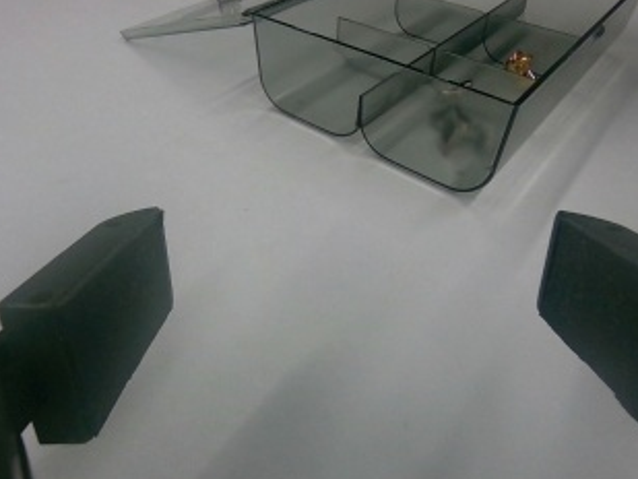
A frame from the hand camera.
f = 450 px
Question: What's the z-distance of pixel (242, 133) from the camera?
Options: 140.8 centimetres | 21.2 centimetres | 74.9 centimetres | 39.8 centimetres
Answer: 21.2 centimetres

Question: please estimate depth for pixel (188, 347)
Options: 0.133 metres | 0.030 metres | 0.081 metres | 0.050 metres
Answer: 0.133 metres

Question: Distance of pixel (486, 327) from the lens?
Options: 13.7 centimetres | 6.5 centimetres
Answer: 13.7 centimetres

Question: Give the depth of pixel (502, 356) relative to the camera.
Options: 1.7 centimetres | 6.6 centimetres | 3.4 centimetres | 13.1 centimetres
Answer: 13.1 centimetres

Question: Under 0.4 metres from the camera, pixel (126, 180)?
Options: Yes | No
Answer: Yes

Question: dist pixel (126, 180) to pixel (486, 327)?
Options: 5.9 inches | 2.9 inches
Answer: 5.9 inches

